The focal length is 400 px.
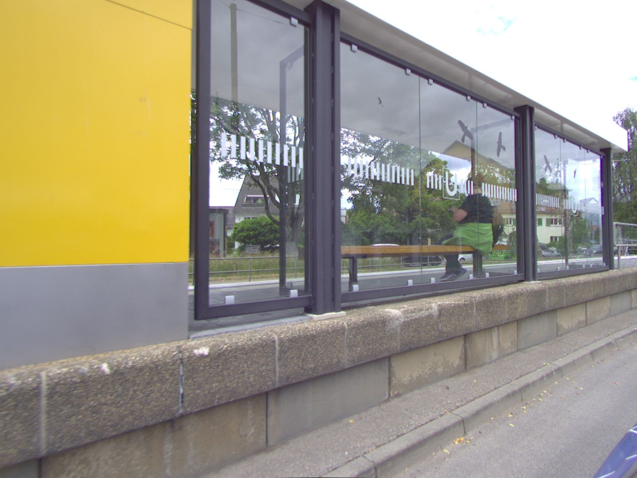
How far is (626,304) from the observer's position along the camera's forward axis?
7.48m

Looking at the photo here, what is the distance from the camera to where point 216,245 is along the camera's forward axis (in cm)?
255

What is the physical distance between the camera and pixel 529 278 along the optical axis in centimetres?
524

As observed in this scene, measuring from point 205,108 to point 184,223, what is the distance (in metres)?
0.71

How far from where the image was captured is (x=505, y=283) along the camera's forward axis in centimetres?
489

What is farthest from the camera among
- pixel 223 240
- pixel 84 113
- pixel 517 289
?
pixel 223 240

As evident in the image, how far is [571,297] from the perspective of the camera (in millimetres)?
5580

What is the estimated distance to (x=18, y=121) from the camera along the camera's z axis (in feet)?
6.12

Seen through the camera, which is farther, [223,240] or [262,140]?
[223,240]

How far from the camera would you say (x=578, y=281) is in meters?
5.76

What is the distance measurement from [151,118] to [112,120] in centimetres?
20

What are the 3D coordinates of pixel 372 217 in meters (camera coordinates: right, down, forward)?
(6.15, -2.38, 45.31)

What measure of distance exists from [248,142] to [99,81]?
932mm

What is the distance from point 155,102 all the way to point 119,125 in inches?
9.4

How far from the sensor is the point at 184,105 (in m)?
2.34

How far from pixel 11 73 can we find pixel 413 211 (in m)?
45.4

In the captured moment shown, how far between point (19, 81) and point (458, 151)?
762 cm

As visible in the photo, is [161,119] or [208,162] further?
[208,162]

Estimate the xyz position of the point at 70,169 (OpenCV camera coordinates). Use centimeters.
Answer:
(-124, -34, 199)

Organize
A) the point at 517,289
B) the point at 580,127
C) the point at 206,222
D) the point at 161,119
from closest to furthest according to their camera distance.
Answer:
1. the point at 161,119
2. the point at 206,222
3. the point at 517,289
4. the point at 580,127

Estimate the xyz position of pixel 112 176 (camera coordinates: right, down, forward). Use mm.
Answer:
(-1094, -319, 2112)

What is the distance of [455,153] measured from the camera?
8.31m
